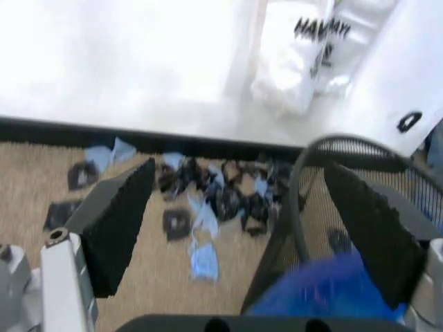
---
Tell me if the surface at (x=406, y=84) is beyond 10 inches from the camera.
Yes
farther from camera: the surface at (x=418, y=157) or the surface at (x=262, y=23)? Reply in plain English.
It's the surface at (x=418, y=157).
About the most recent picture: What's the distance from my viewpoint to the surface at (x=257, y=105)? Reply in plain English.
Estimated at 20.9 inches.
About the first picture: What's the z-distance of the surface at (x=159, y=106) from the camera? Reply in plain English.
It's about 19.5 inches away.
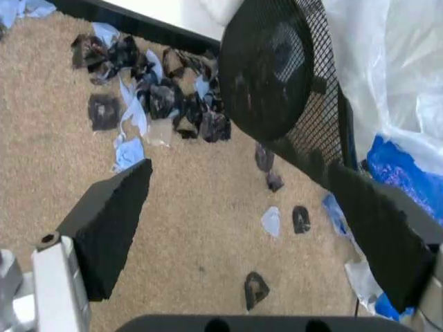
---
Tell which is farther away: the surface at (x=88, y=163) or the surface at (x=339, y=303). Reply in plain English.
The surface at (x=339, y=303) sits farther back.
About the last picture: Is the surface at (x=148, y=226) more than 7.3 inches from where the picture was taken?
Yes
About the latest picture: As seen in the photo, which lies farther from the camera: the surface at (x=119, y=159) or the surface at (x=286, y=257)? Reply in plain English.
That's the surface at (x=286, y=257).
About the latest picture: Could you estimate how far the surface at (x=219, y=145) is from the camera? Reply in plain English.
21.9 inches, roughly.
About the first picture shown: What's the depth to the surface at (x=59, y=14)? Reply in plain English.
14.6 inches from the camera.
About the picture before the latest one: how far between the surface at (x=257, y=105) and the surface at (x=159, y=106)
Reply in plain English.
8.9 inches or so.
